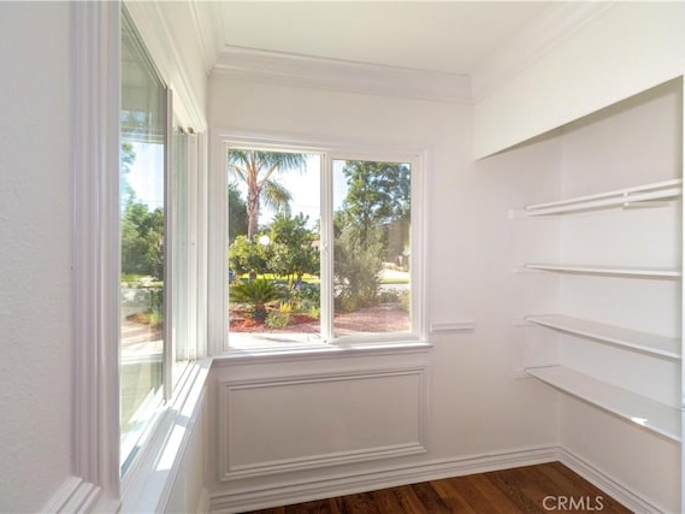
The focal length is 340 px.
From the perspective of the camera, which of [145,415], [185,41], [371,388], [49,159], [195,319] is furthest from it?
[371,388]

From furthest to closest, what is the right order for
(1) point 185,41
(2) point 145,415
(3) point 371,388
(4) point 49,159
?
(3) point 371,388 > (1) point 185,41 > (2) point 145,415 > (4) point 49,159

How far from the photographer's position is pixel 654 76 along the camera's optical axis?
1.28m

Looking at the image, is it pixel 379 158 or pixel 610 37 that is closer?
pixel 610 37

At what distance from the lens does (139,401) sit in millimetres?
1012

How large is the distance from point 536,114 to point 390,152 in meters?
0.83

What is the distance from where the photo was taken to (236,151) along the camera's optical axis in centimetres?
204

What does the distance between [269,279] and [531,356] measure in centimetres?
188

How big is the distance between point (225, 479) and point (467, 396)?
5.14ft

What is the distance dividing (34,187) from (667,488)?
9.41 feet

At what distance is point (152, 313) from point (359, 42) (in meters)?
1.68

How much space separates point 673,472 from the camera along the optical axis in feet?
5.93

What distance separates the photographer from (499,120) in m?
2.08

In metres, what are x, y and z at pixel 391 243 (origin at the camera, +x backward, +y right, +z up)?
(-2.27, 0.33, 0.09)

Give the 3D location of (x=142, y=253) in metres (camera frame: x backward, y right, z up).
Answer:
(-1.01, -0.60, 0.01)

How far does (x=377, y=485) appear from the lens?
211cm

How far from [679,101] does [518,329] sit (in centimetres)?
153

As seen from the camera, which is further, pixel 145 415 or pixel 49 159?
pixel 145 415

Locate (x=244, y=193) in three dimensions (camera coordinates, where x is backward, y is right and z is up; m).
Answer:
(-2.05, -0.59, 0.38)

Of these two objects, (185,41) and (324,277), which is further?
(324,277)

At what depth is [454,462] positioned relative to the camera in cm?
225

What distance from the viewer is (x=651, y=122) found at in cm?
192

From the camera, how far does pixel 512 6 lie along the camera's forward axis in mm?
1582
